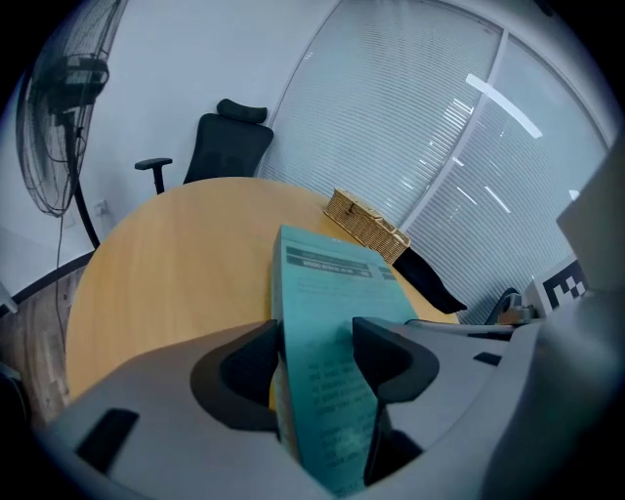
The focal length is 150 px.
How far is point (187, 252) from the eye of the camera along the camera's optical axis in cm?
17.6

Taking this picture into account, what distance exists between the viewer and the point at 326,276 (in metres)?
0.118

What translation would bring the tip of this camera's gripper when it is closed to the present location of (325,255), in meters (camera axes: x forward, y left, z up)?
(0.020, -0.002, 0.047)

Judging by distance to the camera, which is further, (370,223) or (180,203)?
(370,223)

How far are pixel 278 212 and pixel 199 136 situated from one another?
87.5 centimetres

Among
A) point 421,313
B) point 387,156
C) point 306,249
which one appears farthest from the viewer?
point 387,156

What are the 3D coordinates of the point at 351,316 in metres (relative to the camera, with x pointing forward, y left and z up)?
(0.106, -0.029, -0.053)

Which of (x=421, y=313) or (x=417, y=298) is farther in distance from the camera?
(x=417, y=298)

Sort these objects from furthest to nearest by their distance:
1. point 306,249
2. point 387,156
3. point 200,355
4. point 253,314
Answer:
point 387,156, point 253,314, point 306,249, point 200,355

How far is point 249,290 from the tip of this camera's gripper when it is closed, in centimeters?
12.0

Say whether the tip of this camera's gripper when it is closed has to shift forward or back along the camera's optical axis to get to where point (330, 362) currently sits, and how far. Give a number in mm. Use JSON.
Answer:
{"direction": "back", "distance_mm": 29}

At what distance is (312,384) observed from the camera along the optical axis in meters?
0.069

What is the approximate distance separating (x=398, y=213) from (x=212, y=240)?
2.490ft

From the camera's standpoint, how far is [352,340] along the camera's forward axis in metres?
0.096

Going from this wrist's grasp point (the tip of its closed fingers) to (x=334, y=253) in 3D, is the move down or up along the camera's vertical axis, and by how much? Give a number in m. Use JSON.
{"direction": "up", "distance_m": 0.049}

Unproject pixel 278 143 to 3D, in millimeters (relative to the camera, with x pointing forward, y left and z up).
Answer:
(836, 231, 695)

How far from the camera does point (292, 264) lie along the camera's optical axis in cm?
11.4

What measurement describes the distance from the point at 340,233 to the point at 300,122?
784mm

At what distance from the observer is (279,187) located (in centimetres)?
53.3

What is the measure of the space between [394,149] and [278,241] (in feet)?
2.484

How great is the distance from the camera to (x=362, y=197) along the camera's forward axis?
0.725 meters

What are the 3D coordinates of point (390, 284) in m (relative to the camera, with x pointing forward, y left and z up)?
(0.140, -0.079, -0.038)

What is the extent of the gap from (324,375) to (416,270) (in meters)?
0.513

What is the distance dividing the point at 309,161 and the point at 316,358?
0.918 m

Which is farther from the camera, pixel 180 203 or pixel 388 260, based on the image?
pixel 388 260

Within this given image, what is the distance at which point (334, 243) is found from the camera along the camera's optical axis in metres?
0.142

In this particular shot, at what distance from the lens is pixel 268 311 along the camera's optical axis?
0.572ft
